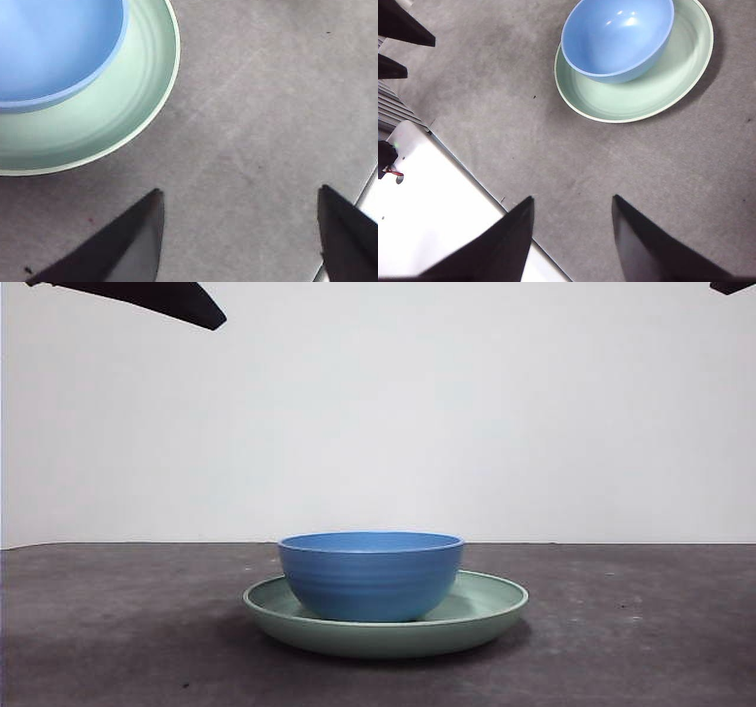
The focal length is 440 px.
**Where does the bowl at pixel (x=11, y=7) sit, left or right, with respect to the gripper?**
left

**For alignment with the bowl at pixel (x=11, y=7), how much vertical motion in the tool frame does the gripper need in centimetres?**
up 2.4cm

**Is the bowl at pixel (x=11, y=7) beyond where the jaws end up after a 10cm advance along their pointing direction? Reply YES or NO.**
YES

